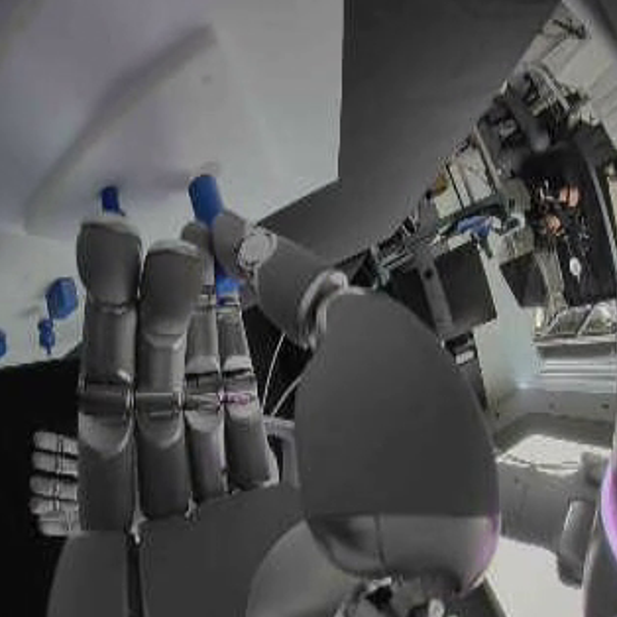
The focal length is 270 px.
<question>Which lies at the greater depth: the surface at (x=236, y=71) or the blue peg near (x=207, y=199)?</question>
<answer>blue peg near (x=207, y=199)</answer>
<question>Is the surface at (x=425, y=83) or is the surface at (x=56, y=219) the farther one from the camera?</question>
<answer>surface at (x=425, y=83)</answer>
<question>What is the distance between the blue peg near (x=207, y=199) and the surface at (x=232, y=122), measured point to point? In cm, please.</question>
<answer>3.4</answer>
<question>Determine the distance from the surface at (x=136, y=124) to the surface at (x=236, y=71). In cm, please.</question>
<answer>4.3</answer>
